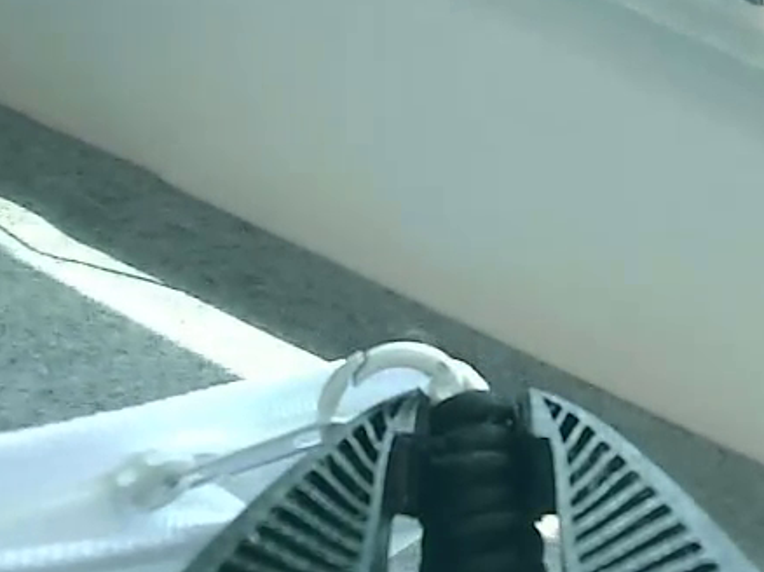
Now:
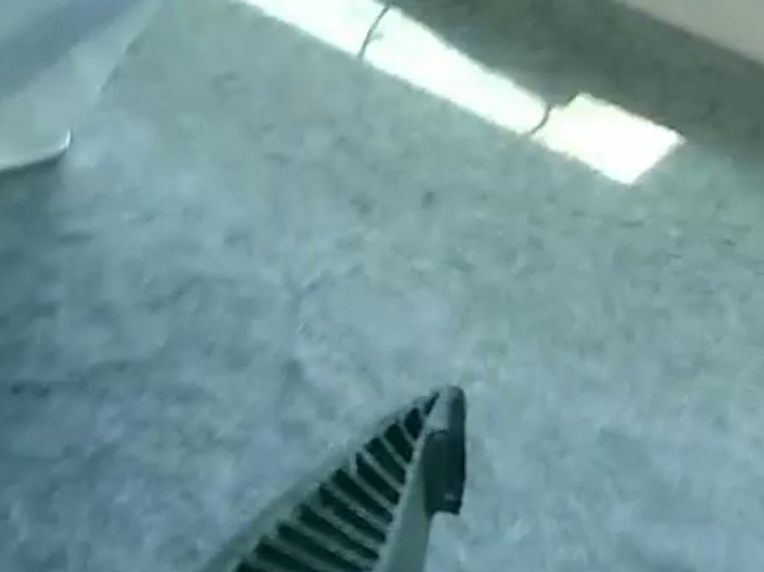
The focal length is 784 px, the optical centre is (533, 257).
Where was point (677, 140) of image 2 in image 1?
hidden
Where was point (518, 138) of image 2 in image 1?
hidden
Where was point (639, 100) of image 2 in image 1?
hidden
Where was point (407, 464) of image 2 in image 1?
on the gripper
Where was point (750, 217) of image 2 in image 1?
hidden
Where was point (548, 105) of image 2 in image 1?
hidden
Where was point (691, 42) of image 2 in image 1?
[601, 402]
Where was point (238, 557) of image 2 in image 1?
on the gripper
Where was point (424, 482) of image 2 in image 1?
on the gripper
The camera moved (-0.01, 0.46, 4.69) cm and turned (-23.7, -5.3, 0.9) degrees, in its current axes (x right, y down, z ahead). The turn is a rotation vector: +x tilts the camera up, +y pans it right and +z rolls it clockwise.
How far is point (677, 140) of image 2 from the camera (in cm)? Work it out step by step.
Same point in image 1: hidden, so can't triangulate
Depth ≈ 40.3 cm
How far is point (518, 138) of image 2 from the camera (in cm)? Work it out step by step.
Same point in image 1: hidden, so can't triangulate
Depth ≈ 37.0 cm
